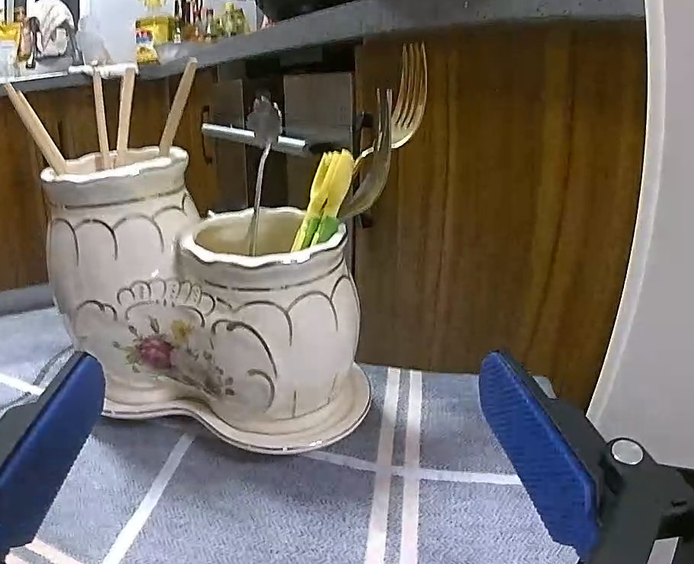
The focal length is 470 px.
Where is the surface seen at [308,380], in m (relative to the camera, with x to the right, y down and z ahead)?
(-0.017, 0.046, 0.215)

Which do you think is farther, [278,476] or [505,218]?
[505,218]

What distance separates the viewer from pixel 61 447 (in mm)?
81

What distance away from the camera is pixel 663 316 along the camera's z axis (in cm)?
21.5

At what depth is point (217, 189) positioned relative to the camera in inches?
44.22

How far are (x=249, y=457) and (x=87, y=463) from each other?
9.3 cm

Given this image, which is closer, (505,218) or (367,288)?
(505,218)

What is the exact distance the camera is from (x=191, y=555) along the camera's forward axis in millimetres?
178

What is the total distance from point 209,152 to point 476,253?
866 mm

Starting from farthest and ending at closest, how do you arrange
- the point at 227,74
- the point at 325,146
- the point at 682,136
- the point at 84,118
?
1. the point at 84,118
2. the point at 227,74
3. the point at 325,146
4. the point at 682,136

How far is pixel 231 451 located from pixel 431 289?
35.6 centimetres

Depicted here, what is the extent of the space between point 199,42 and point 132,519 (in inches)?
66.68

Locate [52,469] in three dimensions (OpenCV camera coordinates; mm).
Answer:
(-58, 40, 76)

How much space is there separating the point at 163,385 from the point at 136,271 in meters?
0.073

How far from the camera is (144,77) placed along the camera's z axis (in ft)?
4.273

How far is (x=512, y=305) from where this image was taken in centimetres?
45.0

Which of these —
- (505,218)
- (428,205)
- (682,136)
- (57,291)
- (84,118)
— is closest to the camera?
(682,136)

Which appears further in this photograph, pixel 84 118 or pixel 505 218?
pixel 84 118

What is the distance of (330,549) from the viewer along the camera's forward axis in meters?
0.188

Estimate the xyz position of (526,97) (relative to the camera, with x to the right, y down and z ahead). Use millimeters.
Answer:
(166, -159, 375)

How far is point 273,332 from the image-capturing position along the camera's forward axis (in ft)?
0.654

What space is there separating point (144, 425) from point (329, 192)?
0.177m

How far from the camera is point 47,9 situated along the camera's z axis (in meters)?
1.280
